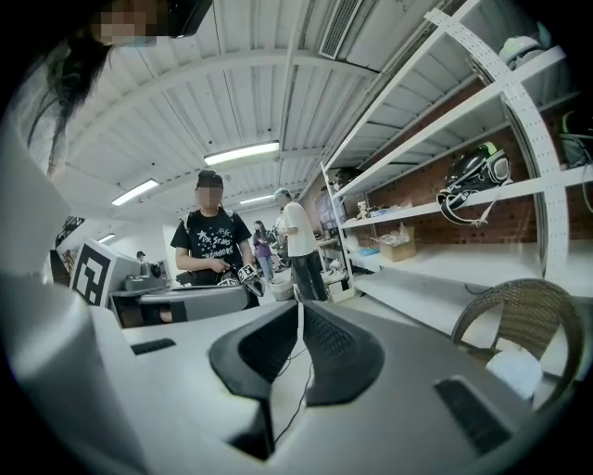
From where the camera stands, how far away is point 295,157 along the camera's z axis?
2.886 m

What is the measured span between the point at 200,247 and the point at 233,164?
7.729 ft

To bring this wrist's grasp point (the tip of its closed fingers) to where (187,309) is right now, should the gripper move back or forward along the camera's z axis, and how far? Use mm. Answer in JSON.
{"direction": "back", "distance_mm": 20}

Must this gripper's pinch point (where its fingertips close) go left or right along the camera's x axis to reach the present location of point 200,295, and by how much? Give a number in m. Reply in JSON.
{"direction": "left", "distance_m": 0.078}

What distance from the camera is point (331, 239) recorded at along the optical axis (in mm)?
3197

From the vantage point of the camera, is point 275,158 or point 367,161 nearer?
point 367,161

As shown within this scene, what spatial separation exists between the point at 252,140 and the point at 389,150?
2.264 m

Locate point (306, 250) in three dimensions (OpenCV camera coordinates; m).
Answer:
(0.051, 0.226, 1.755)

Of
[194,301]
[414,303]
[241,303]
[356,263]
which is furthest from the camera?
[356,263]

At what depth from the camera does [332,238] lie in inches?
127.29

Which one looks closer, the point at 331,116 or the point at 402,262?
the point at 402,262

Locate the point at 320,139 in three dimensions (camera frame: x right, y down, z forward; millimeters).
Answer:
(388, -2015, 2697)

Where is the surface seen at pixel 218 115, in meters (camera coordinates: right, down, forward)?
(-1.190, -1.653, 1.444)

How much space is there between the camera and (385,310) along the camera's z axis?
4.326 feet

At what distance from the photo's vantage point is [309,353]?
100.8 cm

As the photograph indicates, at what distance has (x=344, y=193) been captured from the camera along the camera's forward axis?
168.4 centimetres

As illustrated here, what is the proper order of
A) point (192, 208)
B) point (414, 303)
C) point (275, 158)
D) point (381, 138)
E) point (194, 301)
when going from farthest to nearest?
point (192, 208), point (275, 158), point (381, 138), point (414, 303), point (194, 301)

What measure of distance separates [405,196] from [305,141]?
7.466 ft

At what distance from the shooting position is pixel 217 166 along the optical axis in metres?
2.439

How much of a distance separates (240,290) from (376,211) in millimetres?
1424

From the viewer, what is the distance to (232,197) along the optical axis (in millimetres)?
4490

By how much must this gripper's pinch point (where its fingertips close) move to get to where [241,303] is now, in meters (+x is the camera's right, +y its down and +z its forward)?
(-0.053, 0.018, 0.016)

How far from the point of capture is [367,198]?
6.907ft

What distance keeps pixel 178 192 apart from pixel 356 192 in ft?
14.077

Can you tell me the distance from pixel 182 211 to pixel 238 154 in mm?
3848

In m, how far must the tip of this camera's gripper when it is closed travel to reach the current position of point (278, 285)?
2.056

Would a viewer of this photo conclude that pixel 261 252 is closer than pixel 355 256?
No
